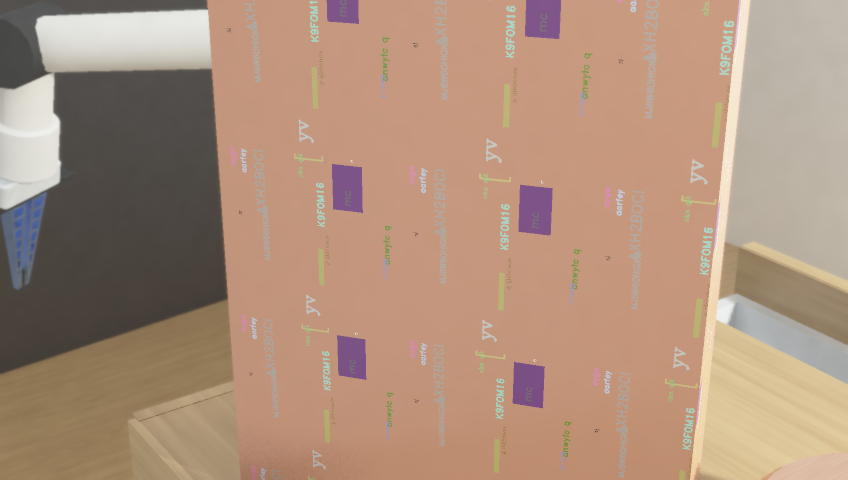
With the spot at pixel (465, 424) set to zero depth, the spot at pixel (846, 75) sits at 326.6cm.
The distance from the camera to the spot at pixel (425, 148) comes out to 38.9cm.
The range from the camera to the spot at pixel (262, 462) is 45.8cm.
